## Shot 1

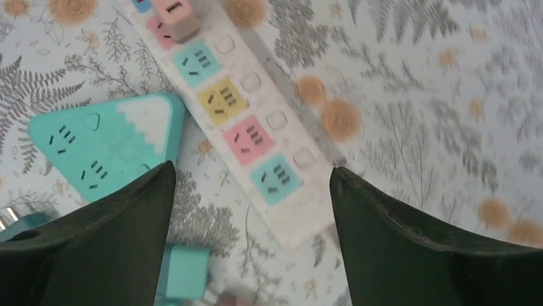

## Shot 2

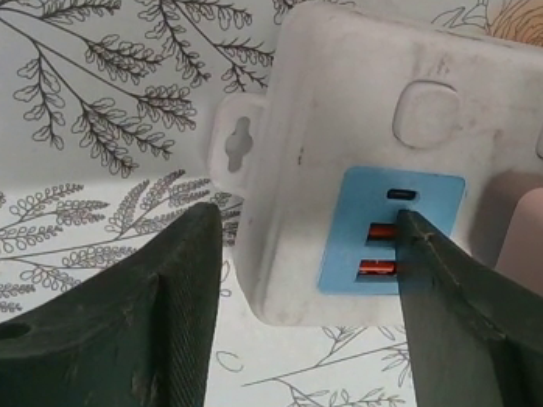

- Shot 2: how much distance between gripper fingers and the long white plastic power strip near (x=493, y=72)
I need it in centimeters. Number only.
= 5.6
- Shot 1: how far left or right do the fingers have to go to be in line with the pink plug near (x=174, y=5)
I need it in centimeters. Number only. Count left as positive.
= +6.4
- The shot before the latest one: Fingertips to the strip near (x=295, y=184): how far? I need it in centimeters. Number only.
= 16.9
